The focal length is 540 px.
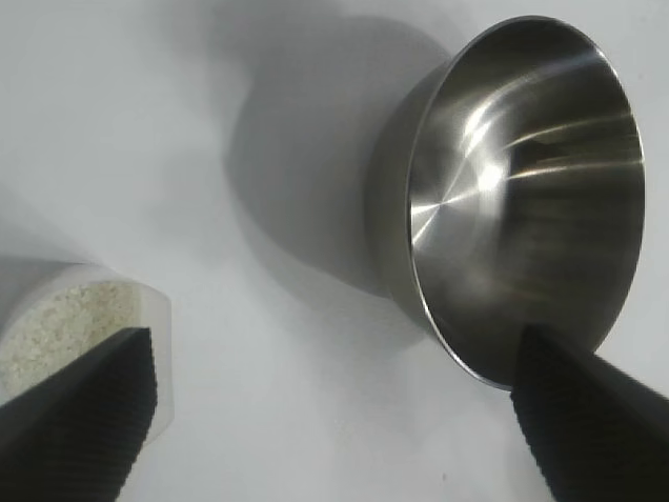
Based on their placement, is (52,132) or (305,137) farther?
(305,137)

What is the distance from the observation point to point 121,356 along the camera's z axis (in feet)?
0.352

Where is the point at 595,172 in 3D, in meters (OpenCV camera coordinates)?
(0.172, -0.052, 0.356)

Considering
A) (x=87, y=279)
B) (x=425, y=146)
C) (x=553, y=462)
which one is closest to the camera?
(x=553, y=462)

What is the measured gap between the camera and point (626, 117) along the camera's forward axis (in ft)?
1.095

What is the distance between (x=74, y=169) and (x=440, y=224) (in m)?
0.231

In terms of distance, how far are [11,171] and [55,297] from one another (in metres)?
0.087

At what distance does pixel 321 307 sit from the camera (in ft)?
1.174

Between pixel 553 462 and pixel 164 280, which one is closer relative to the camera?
pixel 553 462

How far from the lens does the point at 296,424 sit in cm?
35.7

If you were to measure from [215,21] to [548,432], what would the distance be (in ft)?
0.946

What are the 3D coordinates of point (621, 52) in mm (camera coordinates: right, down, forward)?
(256, -178, 481)

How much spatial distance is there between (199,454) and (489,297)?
211 mm

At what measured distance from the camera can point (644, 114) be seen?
0.502 meters

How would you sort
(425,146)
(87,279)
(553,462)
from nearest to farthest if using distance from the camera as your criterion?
(553,462)
(87,279)
(425,146)

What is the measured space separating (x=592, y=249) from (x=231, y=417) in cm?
25.6

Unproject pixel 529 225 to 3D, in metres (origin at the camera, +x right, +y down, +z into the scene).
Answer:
(0.137, -0.018, 0.381)

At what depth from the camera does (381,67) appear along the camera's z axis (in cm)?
37.4

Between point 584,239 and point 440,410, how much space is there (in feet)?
0.540

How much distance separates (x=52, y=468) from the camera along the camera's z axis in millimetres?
79

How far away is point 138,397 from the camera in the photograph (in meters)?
0.113

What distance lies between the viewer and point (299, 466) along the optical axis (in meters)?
0.361

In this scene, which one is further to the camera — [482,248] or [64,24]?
[482,248]
